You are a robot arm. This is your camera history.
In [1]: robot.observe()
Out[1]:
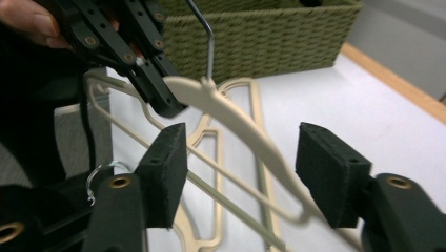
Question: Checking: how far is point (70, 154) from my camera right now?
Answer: Around 105.4 centimetres.

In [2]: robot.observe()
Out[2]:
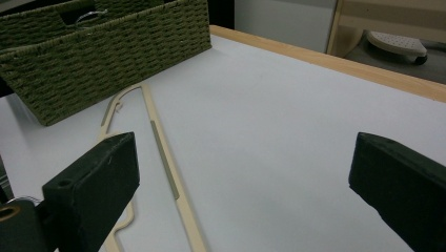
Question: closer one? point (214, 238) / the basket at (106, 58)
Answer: Point (214, 238).

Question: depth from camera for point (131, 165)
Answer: Around 8.5 centimetres.

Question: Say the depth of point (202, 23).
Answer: Around 49.4 centimetres.

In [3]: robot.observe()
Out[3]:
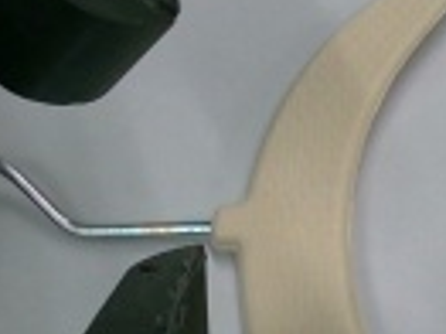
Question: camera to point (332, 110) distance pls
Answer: Around 14.5 centimetres.

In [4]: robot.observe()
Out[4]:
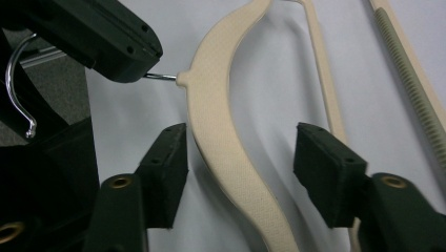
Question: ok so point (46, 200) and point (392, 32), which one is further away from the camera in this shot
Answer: Point (46, 200).

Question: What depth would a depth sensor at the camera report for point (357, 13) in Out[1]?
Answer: Around 40.0 centimetres.

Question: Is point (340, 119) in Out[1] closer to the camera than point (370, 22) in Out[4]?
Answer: No.

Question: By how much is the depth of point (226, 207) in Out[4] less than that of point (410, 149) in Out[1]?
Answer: 22.3 centimetres.

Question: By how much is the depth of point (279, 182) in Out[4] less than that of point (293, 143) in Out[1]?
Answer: 21.4 centimetres.

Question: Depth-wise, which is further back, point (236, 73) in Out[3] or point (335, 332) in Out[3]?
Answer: Point (236, 73) in Out[3].

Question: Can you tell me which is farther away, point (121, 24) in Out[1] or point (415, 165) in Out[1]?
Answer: Point (415, 165) in Out[1].

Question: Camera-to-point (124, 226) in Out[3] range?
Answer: Around 14.1 centimetres.

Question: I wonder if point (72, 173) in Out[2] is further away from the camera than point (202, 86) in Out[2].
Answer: No.

